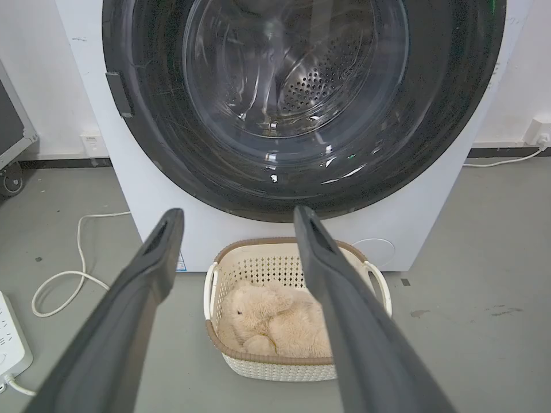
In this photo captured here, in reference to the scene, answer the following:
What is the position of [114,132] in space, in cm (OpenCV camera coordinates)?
(-25.8, -11.8, 42.2)

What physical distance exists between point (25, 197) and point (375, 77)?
1.222 meters

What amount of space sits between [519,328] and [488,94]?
1.656 feet

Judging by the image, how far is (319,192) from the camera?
471mm

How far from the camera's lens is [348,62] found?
424 mm

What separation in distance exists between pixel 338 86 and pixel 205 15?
22.2cm

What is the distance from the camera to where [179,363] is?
1.764 feet

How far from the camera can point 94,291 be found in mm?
650

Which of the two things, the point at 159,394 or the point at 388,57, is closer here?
the point at 388,57

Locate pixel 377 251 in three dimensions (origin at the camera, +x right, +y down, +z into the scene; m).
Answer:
(0.220, 0.098, 0.636)

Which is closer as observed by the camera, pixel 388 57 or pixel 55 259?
pixel 388 57

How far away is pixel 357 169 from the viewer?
456 millimetres

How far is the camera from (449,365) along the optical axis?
56.0 cm

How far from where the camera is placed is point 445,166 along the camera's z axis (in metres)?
0.496

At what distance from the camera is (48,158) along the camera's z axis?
1.056m

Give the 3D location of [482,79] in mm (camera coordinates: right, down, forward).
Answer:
(256, -157, 358)

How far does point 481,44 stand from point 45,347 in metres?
0.913

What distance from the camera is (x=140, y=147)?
41.0 centimetres

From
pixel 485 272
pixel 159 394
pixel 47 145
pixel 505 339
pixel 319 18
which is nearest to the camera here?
pixel 319 18

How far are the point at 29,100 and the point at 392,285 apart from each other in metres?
1.321

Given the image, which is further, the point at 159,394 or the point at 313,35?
the point at 159,394

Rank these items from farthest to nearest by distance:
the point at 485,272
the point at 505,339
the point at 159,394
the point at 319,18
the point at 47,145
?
the point at 47,145
the point at 485,272
the point at 505,339
the point at 159,394
the point at 319,18

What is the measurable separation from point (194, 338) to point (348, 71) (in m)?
0.575
